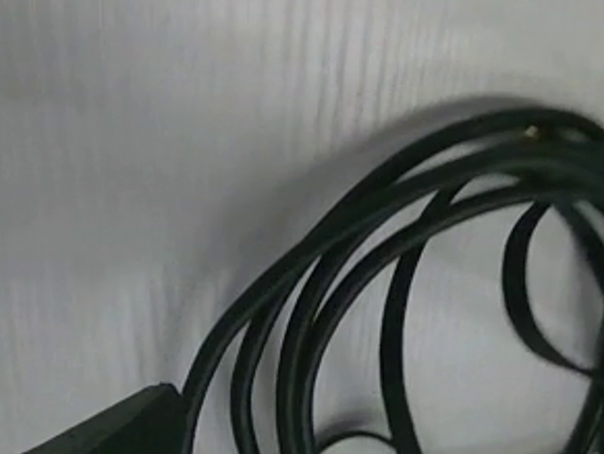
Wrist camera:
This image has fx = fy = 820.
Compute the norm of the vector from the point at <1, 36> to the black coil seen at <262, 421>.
11.2cm

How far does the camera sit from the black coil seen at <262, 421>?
22.1cm

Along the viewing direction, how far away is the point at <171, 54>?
19.4cm

